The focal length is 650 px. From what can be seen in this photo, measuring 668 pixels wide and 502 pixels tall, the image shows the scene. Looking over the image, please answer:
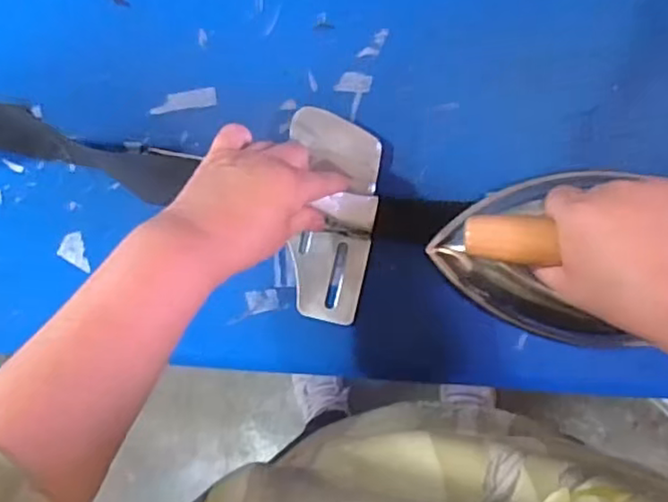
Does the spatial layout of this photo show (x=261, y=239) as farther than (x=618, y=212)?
Yes

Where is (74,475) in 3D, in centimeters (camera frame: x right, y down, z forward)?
(-13.6, 11.8, 34.2)

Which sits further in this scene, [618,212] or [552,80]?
[552,80]

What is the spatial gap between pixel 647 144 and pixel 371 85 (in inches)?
8.71

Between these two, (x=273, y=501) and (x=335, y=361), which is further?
(x=335, y=361)

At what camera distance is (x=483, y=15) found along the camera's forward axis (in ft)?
1.757

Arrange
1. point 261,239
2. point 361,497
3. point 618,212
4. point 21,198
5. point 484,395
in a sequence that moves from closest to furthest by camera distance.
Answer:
point 361,497, point 618,212, point 261,239, point 21,198, point 484,395

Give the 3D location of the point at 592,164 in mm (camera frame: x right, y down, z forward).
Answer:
(202, -68, 511)

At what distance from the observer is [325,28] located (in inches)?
21.58

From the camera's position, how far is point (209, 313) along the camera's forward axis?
545 millimetres

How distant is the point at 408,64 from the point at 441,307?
7.99 inches

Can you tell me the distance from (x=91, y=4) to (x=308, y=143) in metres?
0.240

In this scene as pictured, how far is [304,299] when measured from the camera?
53.7cm

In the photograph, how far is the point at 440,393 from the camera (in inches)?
49.71

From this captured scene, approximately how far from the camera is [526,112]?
52.8 centimetres

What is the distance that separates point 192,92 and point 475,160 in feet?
0.814

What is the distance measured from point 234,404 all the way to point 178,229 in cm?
99.4

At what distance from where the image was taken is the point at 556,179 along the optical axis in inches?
20.24

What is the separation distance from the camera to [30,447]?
0.321 meters

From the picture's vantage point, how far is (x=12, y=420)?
0.321 metres

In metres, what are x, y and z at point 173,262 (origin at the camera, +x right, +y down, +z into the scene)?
(-0.096, 0.007, 0.391)

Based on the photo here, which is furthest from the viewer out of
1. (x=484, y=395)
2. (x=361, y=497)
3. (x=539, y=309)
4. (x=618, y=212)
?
(x=484, y=395)

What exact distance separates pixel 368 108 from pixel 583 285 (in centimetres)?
24.1
